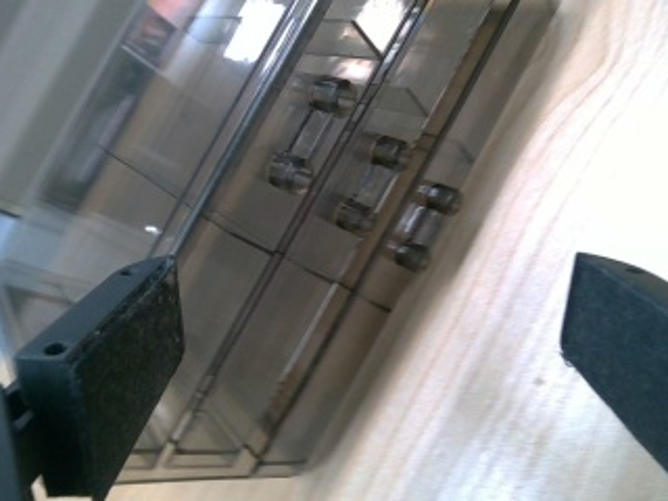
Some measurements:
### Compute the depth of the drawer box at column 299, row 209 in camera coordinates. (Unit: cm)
14.1 centimeters.

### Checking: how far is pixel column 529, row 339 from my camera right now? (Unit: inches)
6.3 inches.

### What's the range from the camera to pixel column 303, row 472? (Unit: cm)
19.3 centimeters.

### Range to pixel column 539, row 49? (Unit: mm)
196 millimeters.

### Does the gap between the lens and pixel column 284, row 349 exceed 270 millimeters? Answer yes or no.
No.

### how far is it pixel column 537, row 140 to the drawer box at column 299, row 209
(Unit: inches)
4.2 inches.

